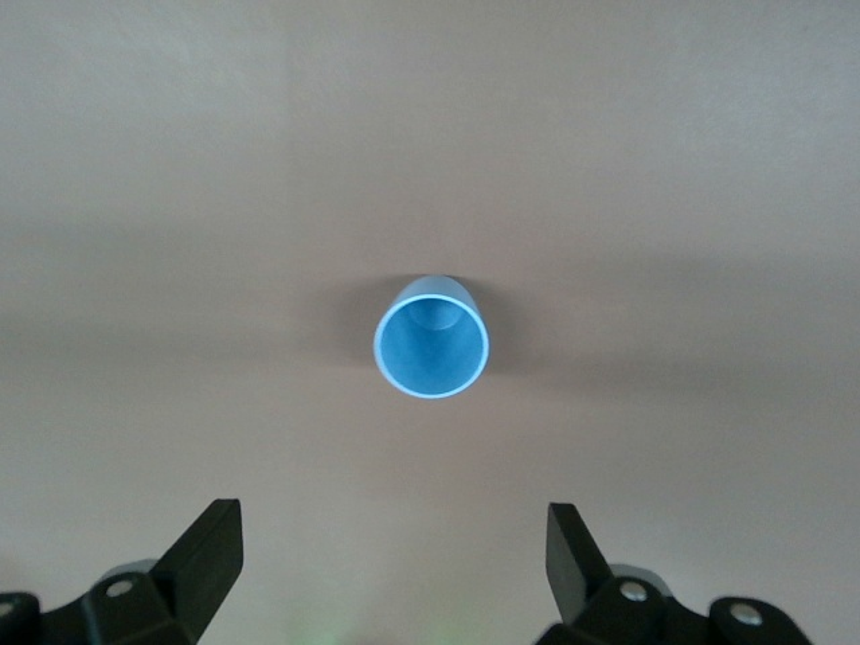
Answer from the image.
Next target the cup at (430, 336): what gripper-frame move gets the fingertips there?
1.1 cm right, then 1.5 cm up, then 29.4 cm forward
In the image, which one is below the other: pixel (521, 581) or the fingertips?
pixel (521, 581)
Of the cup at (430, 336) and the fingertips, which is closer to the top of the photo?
the cup at (430, 336)
